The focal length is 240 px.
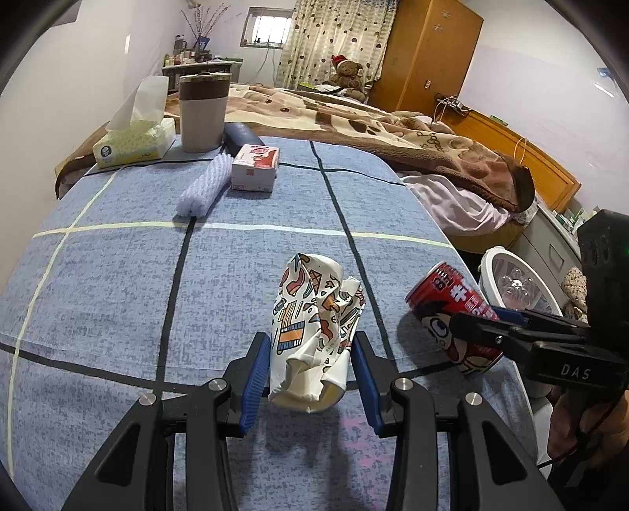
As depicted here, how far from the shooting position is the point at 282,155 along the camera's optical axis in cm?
35.8

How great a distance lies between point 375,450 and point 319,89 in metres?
2.547

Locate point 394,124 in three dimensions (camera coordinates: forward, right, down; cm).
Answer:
(97.8, 41.0, -75.1)

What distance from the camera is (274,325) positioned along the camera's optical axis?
11.7 centimetres

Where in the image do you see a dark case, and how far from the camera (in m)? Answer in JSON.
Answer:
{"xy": [240, 135], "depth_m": 0.346}

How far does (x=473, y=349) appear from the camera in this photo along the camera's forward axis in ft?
0.447

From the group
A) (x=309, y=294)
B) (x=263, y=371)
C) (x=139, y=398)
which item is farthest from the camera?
(x=309, y=294)

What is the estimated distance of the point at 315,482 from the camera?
0.101 metres

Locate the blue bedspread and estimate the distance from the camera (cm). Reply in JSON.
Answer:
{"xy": [118, 283], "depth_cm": 15.4}

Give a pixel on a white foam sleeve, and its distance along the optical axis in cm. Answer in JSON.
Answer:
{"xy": [206, 184], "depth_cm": 21.4}

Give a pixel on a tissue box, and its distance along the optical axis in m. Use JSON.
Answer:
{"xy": [134, 143], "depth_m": 0.257}

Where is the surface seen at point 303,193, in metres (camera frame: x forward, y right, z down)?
(0.294, -0.011, -0.104)

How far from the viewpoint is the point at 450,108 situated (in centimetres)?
137.7

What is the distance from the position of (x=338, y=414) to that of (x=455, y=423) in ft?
0.288

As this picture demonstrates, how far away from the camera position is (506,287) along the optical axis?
254 mm

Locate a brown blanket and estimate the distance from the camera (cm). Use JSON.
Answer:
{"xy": [393, 133], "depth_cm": 92.5}

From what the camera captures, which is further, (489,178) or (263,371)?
(489,178)

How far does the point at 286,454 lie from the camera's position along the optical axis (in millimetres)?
111

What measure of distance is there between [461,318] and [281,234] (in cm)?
17.3

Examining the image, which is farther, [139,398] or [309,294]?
[309,294]

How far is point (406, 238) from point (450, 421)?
0.240 m

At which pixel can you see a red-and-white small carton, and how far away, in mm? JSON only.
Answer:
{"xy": [256, 167], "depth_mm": 250}

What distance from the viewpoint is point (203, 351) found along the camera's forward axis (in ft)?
0.468
